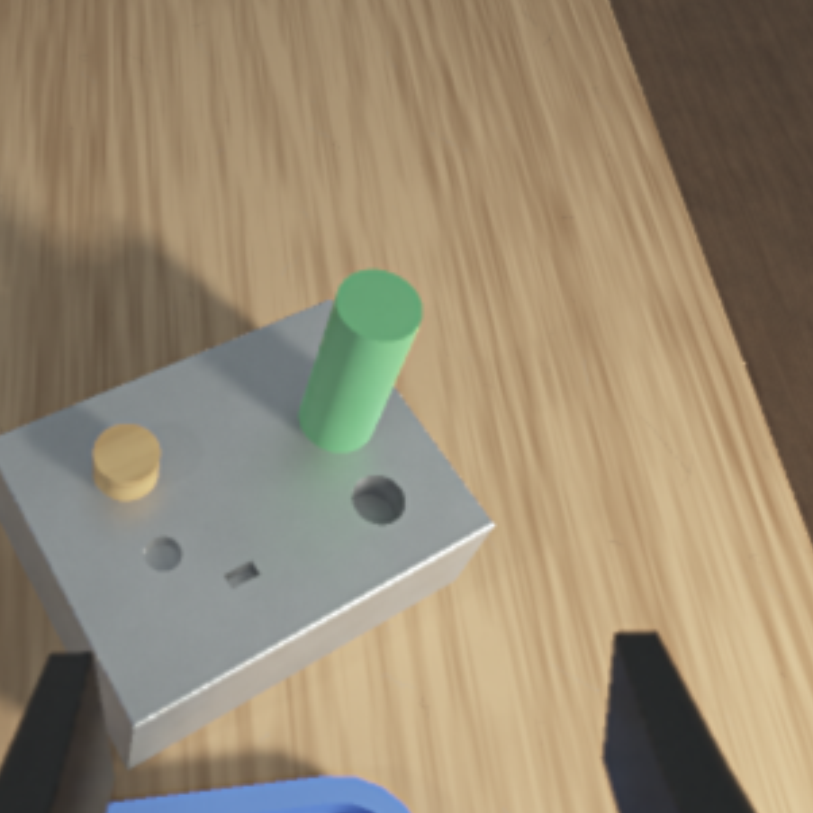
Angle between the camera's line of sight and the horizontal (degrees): 56 degrees
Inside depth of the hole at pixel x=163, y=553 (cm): 0.6 cm
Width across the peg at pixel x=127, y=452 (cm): 2.0 cm
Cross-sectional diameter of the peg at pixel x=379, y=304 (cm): 2.6 cm
